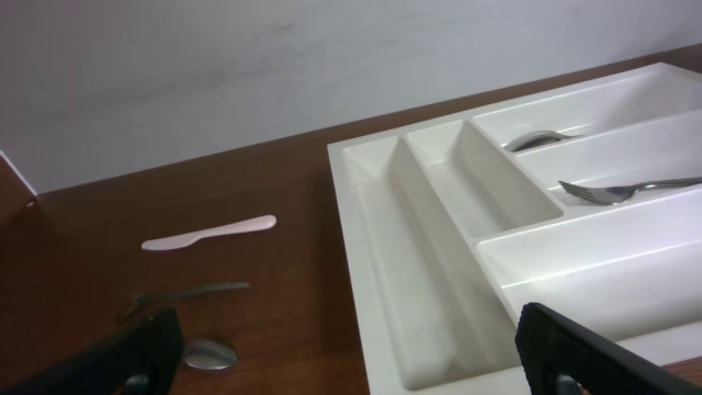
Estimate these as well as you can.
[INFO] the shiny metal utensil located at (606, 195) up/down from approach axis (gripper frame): 7.5 centimetres down.
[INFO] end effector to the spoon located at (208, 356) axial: 12.5 centimetres.
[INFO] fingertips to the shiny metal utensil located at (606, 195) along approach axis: 23.4 centimetres.
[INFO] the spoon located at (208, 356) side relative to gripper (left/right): Left.
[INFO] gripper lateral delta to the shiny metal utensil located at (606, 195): 24.3 centimetres right.
